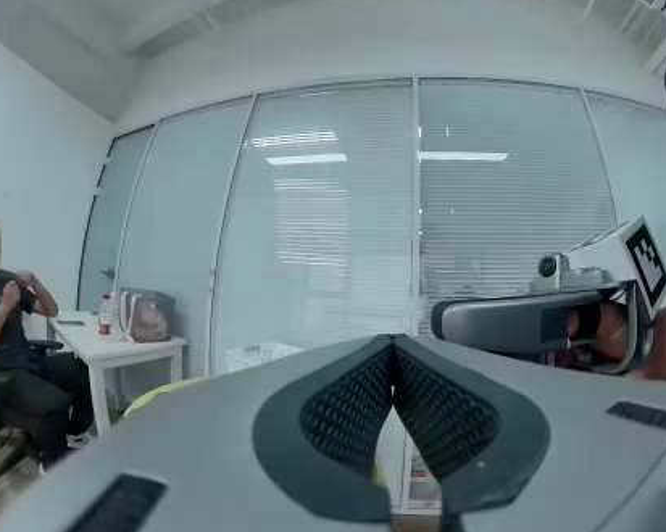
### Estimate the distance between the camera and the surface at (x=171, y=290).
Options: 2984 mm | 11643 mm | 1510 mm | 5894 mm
1510 mm

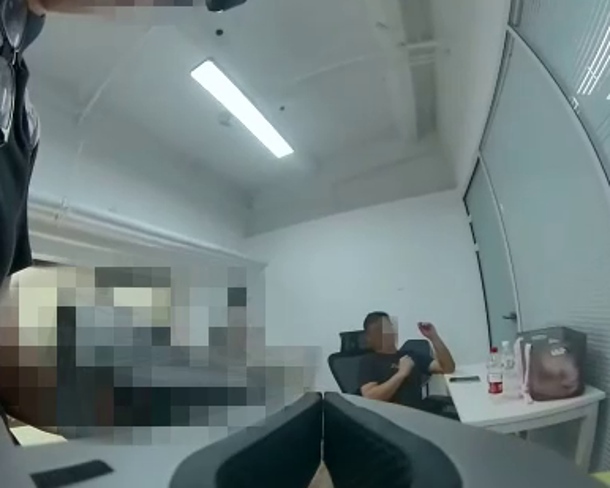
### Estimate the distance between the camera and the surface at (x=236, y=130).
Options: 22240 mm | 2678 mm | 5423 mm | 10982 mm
2678 mm

